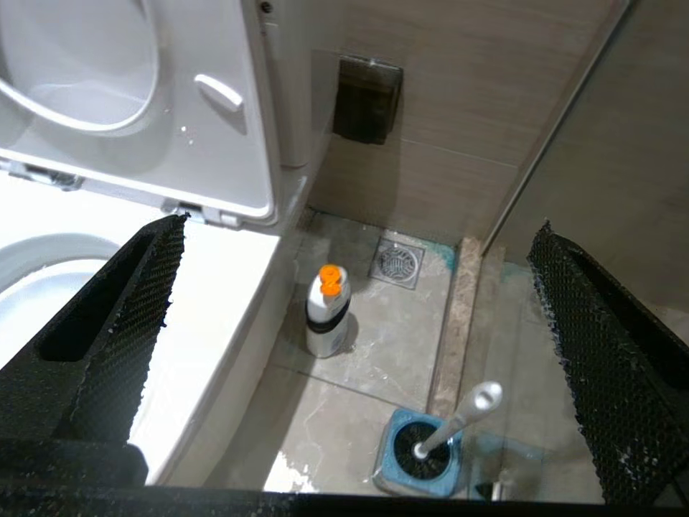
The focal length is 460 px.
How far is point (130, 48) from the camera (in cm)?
41.0
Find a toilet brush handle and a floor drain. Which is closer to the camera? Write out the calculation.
Toilet brush handle: pixel (481, 401), depth ~ 42.3 cm
Floor drain: pixel (395, 263), depth ~ 97.2 cm
Depths: 42.3 < 97.2
Closer to the camera: toilet brush handle
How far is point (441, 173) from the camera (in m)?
0.814
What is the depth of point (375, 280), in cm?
95.2
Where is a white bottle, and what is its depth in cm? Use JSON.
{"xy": [329, 291], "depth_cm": 64.4}
